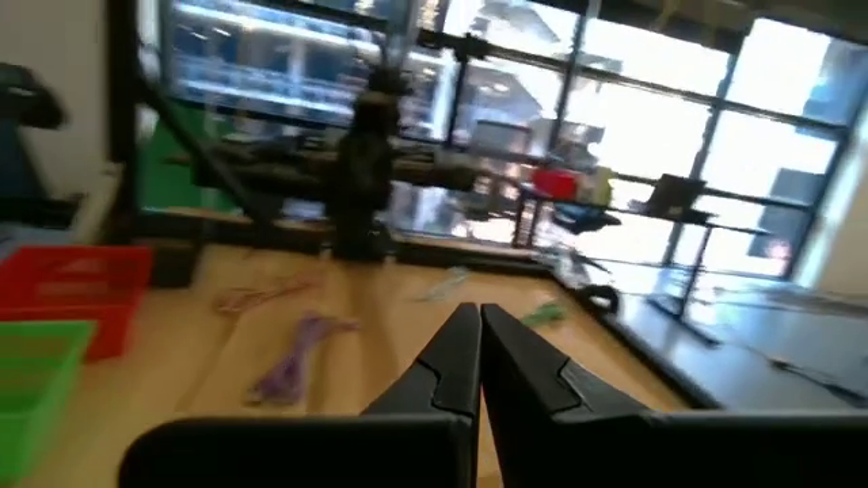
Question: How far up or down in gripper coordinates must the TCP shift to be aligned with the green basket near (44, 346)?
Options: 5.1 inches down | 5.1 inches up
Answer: 5.1 inches down

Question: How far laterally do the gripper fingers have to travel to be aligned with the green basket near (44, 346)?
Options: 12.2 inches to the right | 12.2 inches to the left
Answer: 12.2 inches to the left

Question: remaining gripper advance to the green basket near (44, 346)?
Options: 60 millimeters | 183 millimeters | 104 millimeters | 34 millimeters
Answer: 183 millimeters

